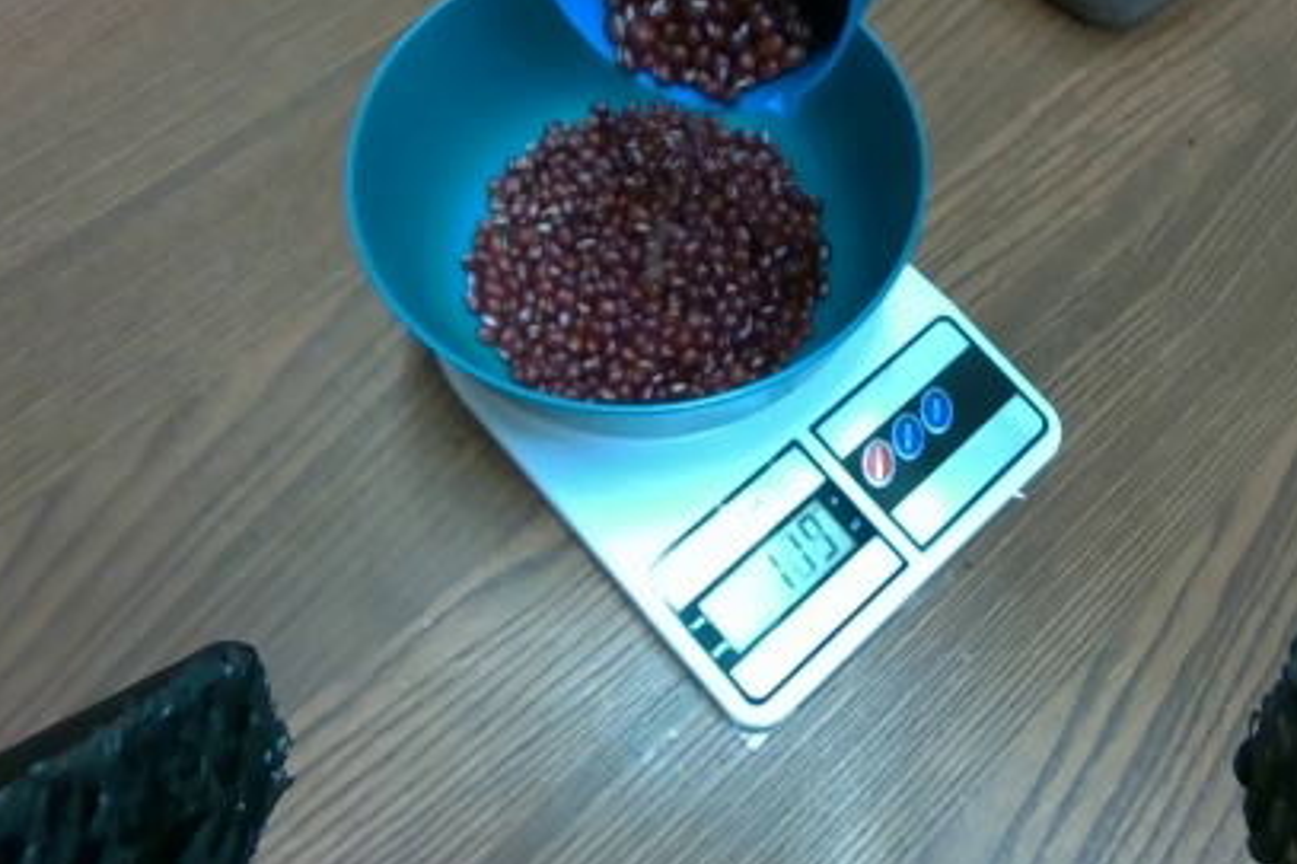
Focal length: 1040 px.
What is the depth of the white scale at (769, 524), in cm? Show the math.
Physical size ≈ 15.0 cm
Edge pixels: (601, 559), (923, 279)
Size in pixels = √((923 - 601)² + (559 - 279)²) = 427 px
Distance = focal length · physical size / size in pixels = 1040 · 15.0 / 427 = 36.5 cm
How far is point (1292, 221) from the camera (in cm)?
42.8
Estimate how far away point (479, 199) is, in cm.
35.4
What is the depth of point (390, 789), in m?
0.31
